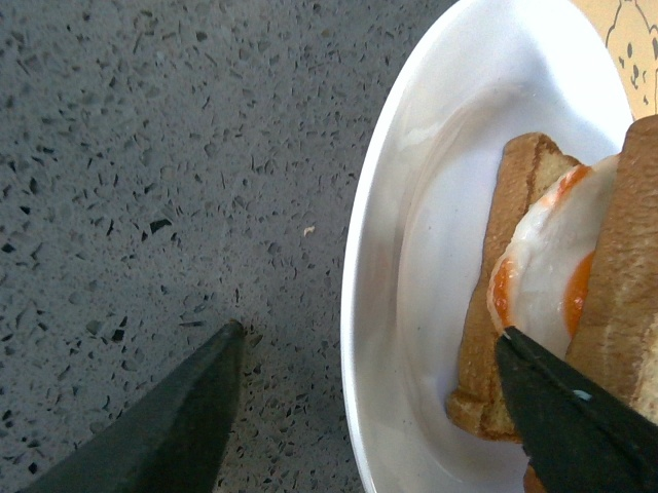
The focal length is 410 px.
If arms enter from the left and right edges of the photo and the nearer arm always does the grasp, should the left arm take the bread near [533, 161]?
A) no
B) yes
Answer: A) no
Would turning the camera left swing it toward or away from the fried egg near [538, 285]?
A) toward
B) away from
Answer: B) away from
